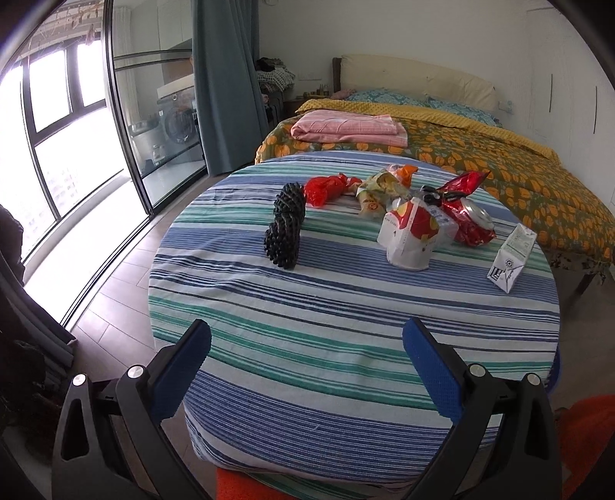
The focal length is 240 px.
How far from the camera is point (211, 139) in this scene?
1.546 meters

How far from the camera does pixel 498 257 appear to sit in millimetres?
209

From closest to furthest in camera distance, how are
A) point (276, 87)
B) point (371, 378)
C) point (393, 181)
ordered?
point (371, 378) → point (393, 181) → point (276, 87)

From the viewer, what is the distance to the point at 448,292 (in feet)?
0.741

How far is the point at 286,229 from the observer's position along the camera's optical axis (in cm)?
26.0

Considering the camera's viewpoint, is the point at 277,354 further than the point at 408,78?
No

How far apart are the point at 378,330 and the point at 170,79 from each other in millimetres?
2951

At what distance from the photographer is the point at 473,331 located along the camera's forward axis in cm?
18.5

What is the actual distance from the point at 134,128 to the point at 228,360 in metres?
3.097

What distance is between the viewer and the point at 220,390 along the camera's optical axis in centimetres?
16.3

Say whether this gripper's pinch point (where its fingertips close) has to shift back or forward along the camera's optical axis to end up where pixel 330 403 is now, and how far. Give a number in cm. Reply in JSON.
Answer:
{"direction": "forward", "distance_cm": 2.4}

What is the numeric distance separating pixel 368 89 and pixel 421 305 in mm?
2337

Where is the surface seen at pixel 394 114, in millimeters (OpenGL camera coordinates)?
(453, 744, -1005)

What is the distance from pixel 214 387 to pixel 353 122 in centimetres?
70.3

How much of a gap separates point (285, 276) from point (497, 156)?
92.5cm

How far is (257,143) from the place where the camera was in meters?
1.866

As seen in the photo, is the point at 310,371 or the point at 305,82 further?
the point at 305,82

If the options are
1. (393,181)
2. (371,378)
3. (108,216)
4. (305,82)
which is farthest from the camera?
(305,82)

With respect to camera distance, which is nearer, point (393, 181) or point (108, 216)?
point (393, 181)

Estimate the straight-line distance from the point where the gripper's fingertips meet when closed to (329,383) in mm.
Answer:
77

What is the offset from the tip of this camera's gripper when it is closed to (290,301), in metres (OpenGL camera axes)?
(-0.017, -0.010, -0.103)

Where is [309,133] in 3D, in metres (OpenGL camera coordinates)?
(0.008, 0.369, -0.634)

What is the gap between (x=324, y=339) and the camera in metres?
0.199

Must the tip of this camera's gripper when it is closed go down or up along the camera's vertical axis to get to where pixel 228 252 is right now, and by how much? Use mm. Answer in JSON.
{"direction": "up", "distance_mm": 41}

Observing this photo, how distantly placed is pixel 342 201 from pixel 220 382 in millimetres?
319

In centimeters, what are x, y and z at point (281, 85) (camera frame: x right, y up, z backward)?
(-25.3, 167.9, -185.8)

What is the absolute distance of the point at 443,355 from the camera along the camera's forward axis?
76 mm
